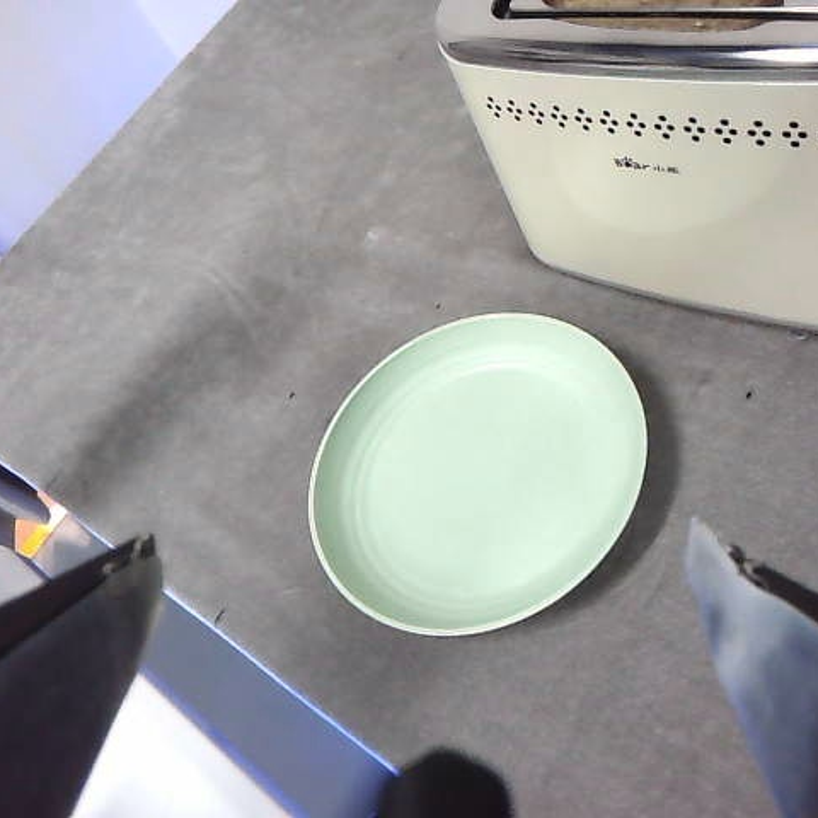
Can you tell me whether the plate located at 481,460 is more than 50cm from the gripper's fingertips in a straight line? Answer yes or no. no
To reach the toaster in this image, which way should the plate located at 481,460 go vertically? up
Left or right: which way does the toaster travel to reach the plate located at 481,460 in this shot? left
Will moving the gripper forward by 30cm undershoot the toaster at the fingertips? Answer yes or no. no
